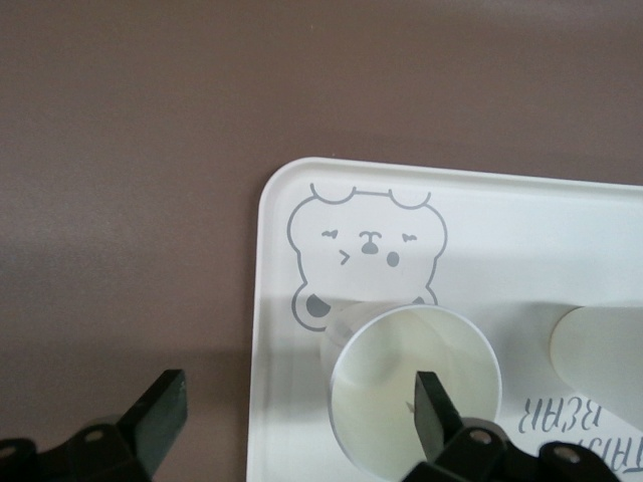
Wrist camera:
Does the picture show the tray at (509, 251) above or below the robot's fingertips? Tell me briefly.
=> The tray at (509, 251) appears above the robot's fingertips in the picture.
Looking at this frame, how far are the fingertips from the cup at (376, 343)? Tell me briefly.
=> Close to 9.0 cm.
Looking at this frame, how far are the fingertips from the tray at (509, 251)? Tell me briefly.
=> Close to 17.6 cm.
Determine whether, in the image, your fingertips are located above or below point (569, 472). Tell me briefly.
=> The fingertips appear above point (569, 472) in the image.
